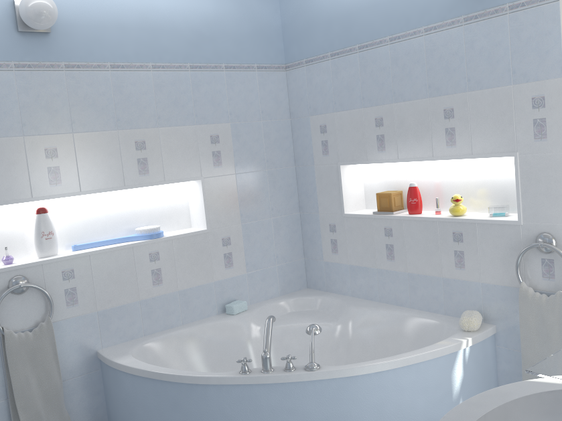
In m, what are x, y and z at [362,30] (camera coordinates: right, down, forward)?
(0.48, -1.08, 3.52)

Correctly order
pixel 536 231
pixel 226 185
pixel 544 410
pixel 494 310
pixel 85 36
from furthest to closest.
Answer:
pixel 226 185 > pixel 85 36 > pixel 494 310 > pixel 536 231 > pixel 544 410

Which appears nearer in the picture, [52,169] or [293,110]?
[52,169]

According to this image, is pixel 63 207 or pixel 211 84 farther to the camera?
pixel 211 84

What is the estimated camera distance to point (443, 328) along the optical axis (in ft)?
10.6

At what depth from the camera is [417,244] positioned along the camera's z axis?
3.42m

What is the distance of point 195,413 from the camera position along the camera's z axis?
2.88 m

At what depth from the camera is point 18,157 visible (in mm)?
3116

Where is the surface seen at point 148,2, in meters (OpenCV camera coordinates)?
(-0.78, -1.23, 3.52)

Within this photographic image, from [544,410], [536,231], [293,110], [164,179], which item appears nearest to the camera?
[544,410]

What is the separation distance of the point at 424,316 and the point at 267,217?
1.28 metres

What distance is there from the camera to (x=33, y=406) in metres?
3.12

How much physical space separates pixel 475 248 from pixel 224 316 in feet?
5.32

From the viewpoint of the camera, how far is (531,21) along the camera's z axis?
2674 mm

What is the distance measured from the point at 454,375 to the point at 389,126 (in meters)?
1.44

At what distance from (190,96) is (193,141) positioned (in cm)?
28

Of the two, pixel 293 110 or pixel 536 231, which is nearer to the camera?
pixel 536 231

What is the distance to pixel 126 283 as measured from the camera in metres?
3.48

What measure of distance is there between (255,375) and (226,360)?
3.04 ft

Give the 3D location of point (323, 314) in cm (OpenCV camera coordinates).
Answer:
(28, 68, 391)

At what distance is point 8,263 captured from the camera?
3.17 metres

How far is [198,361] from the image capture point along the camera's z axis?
11.8 ft

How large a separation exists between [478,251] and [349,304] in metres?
0.99
